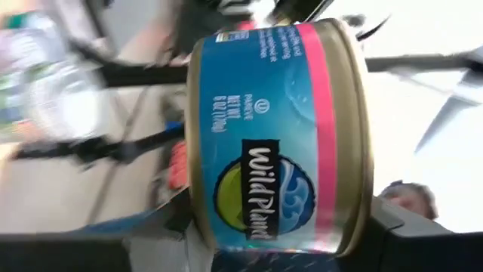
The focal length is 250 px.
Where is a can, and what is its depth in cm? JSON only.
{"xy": [281, 168], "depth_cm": 6.4}
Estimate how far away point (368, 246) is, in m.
0.065
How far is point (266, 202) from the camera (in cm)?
6.6
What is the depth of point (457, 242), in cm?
4.0
